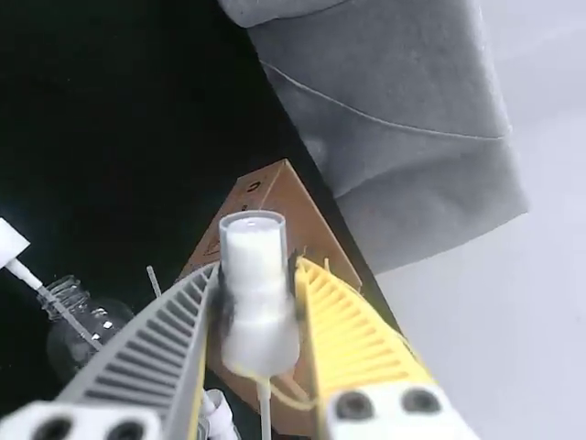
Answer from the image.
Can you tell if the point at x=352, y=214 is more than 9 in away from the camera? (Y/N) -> Y.
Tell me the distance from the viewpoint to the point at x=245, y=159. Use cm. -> Around 37.9 cm.
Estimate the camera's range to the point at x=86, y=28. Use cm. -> Around 27.1 cm.
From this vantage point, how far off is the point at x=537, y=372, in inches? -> Around 26.4 in.
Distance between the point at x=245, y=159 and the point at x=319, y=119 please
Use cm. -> Around 11.2 cm.
